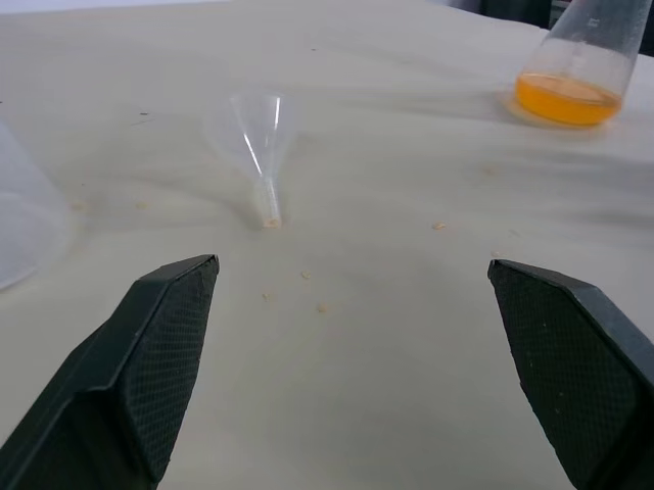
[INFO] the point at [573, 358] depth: 2.7 in
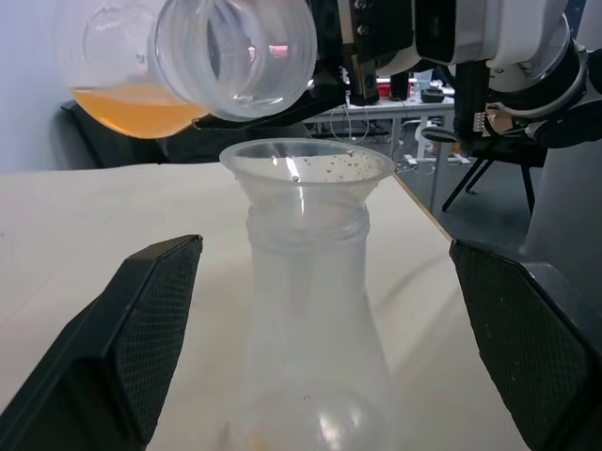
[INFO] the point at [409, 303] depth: 10.5 in
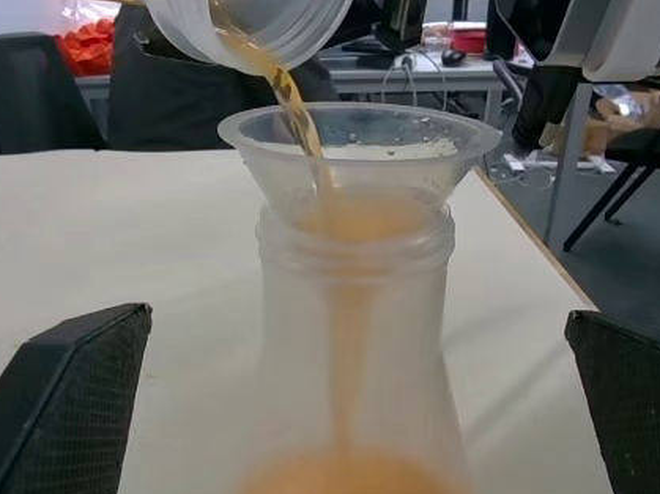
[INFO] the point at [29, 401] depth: 2.5 in
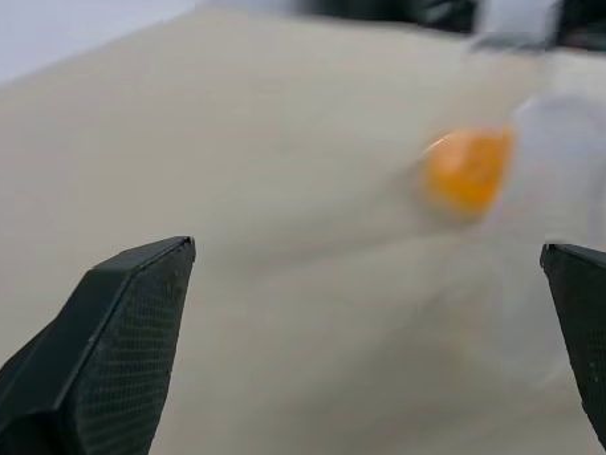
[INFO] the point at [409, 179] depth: 15.2 in
